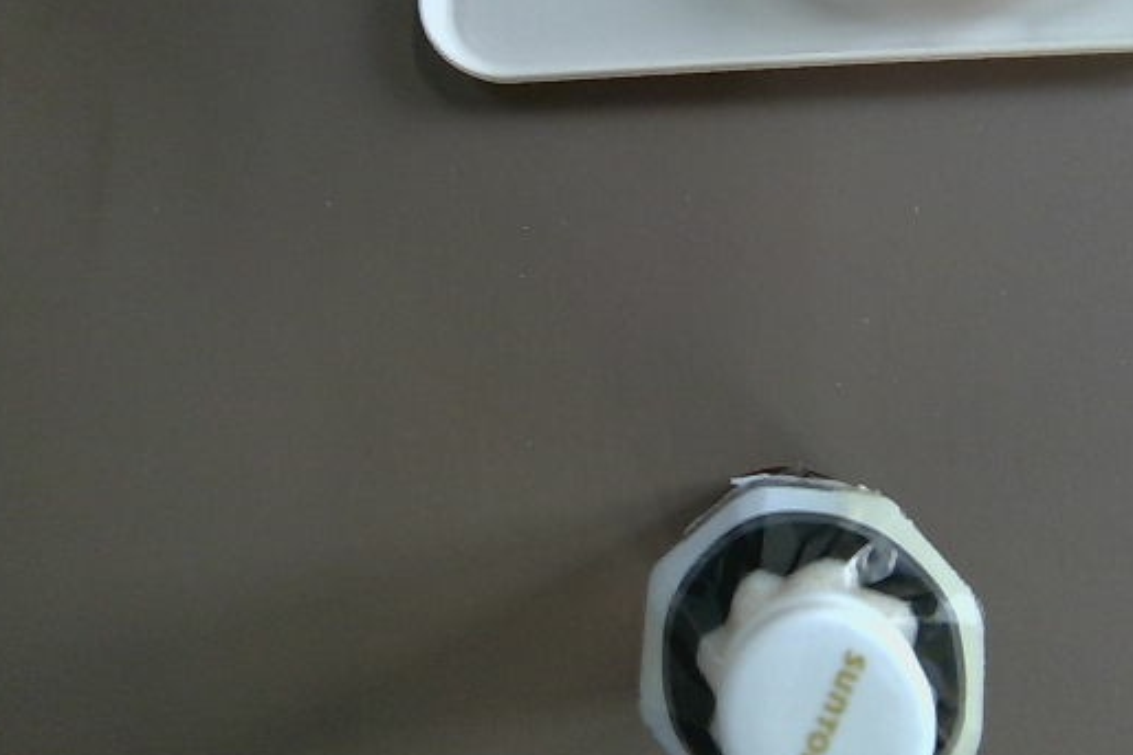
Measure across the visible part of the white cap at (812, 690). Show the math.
Physical size ≈ 2.9 cm
Edge pixels: (715, 706), (923, 672)
Size in the image = √((923 - 715)² + (706 - 672)²) = 211 px
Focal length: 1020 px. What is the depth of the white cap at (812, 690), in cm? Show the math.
Depth = focal length × physical size / size in the image = 1020 × 2.9 / 211 = 14.0 cm
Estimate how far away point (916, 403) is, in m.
0.35
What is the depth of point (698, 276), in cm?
36.5
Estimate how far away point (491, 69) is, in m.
0.38
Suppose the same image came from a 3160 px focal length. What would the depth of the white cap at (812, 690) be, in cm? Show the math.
Depth = focal length × physical size / size in the image = 3160 × 2.9 / 211 = 43.4 cm
